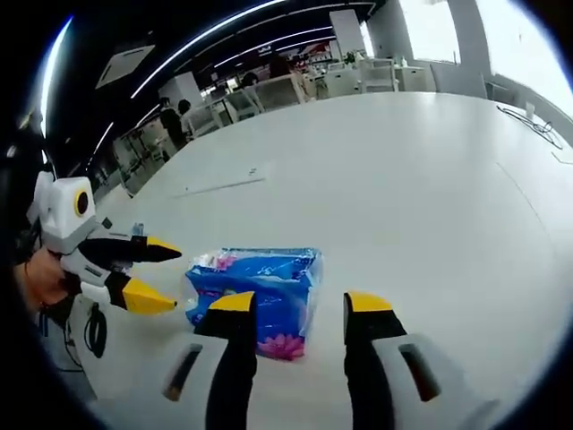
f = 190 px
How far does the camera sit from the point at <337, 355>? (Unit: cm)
11.1 cm

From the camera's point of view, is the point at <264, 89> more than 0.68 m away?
yes

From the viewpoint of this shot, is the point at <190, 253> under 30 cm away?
yes

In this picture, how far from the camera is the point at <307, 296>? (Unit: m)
0.129 m

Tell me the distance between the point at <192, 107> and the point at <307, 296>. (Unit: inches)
121.1 in

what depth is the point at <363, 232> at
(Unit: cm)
19.2 cm

